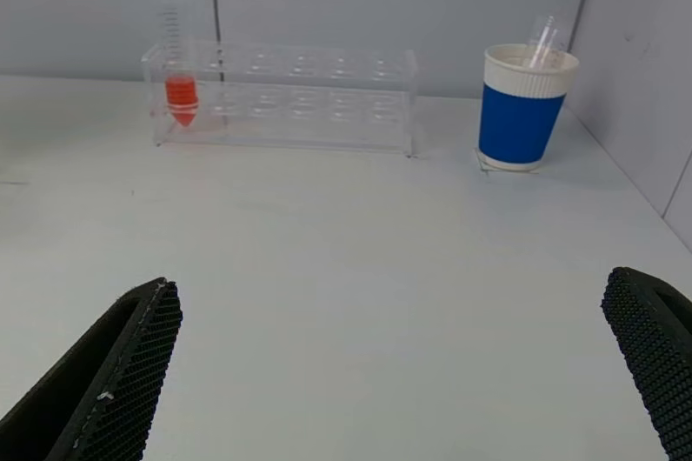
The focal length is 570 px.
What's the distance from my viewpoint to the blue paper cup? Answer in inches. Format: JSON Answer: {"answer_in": 17.9}
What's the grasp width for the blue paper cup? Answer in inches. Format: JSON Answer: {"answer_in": 2.5}
